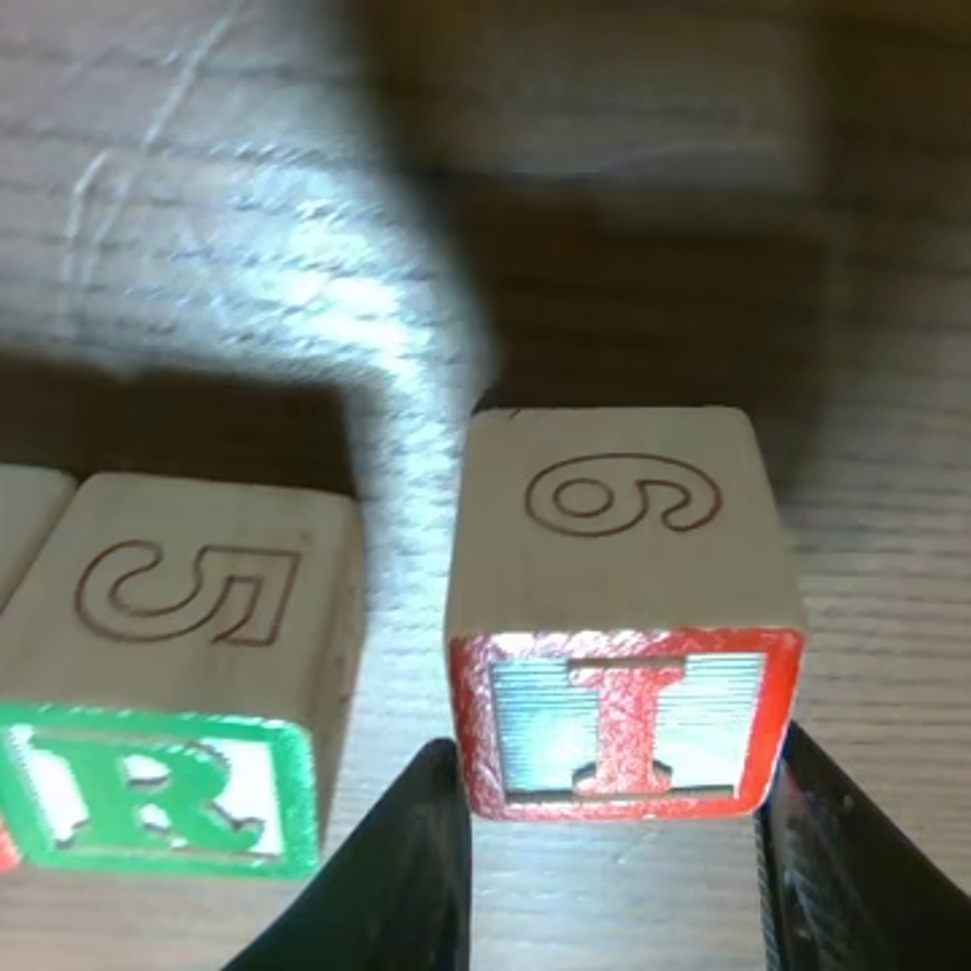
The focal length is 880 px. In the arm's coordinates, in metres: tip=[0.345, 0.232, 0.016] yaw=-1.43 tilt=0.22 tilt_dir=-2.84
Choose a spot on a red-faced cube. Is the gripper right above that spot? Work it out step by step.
Red-faced cube: at (627, 605)
Where the gripper would land: (583, 628)
Gap right in the image ≈ 0.003 m
Gap up in the image ≈ 0.032 m
Image right, in the arm's axes = (cos(yaw), sin(yaw)) = (cos(-1.43), sin(-1.43)) = (0.140, -0.990)
Image up, in the arm's axes = (-sin(yaw), cos(yaw)) = (0.990, 0.140)
Move = gap right × image right + gap up × image up = 0.003 × (0.140, -0.990) + 0.032 × (0.990, 0.140) = (0.032, 0.002) m
Goal = tip + move = (0.345, 0.232) + (0.032, 0.002) = (0.377, 0.234) m
Distance to move = √(0.032² + 0.002²) = 0.032 m
Lined up (within 0.02 m)? 0.032 ≥ 0.02, so no
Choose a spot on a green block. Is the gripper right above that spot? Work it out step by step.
Green block: at (133, 791)
Where the gripper would land: (583, 628)
Gap right in the image ≈ -0.044 m
Gap up in the image ≈ 0.012 m (measured parallel to the ground, though from here the point appears below the landing spot)
Image right, in the arm's axes = (cos(yaw), sin(yaw)) = (cos(-1.43), sin(-1.43)) = (0.140, -0.990)
Image up, in the arm's axes = (-sin(yaw), cos(yaw)) = (0.990, 0.140)
Move = gap right × image right + gap up × image up = -0.044 × (0.140, -0.990) + 0.012 × (0.990, 0.140) = (0.006, 0.045) m
Goal = tip + move = (0.345, 0.232) + (0.006, 0.045) = (0.351, 0.277) m
Distance to move = √(0.006² + 0.045²) = 0.045 m
Lined up (within 0.02 m)? 0.045 ≥ 0.02, so no
